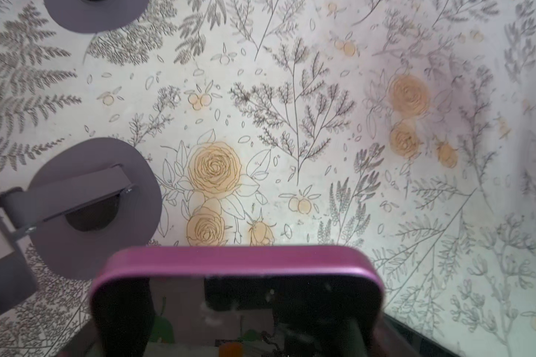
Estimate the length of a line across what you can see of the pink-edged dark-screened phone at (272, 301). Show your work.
True size ≈ 7.3 cm
Opposite edges: (90, 301), (381, 301)
Apparent size = 381 - 90 = 291 px
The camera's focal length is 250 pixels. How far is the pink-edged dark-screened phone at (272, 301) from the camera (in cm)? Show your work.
Distance from the camera = focal length · true size / apparent size = 250 · 7.3 / 291 = 6.3 cm
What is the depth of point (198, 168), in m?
0.182
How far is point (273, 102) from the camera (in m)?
0.202
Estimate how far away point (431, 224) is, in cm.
19.6
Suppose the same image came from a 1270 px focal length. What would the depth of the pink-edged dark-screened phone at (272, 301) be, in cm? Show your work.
Distance from the camera = focal length · true size / apparent size = 1270 · 7.3 / 291 = 31.9 cm
